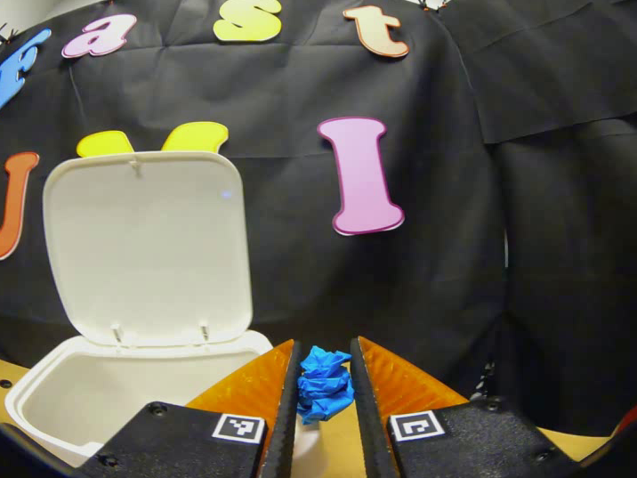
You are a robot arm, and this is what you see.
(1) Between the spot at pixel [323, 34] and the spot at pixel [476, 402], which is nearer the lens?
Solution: spot at pixel [476, 402]
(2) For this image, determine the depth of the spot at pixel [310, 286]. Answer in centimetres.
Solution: 63.1
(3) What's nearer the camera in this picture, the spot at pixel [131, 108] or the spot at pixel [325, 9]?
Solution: spot at pixel [131, 108]
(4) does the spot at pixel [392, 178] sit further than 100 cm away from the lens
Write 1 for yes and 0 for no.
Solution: 0
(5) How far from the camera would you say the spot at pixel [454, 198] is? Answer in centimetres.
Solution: 68.3
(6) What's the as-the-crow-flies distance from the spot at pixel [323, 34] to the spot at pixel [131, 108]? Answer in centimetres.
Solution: 54.9
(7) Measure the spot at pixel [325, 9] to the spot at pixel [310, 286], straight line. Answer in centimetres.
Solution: 91.6
